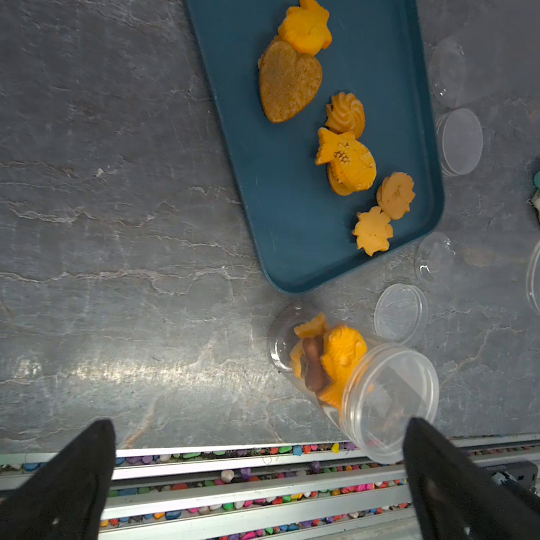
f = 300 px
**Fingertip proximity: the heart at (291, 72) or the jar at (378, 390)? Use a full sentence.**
Of the heart at (291, 72) and the jar at (378, 390), the fingers are closer to the jar.

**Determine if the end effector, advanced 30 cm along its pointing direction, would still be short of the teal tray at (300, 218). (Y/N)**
N

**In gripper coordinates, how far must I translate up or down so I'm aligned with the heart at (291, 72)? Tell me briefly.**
The gripper should go 11 cm up.

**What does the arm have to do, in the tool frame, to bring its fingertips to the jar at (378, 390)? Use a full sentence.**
It's 7 cm to the right, 5 cm down and 6 cm forward in the gripper's frame.

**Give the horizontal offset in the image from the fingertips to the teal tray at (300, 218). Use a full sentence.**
The side offset from the fingertips to the teal tray at (300, 218) works out to 4 cm to the right.

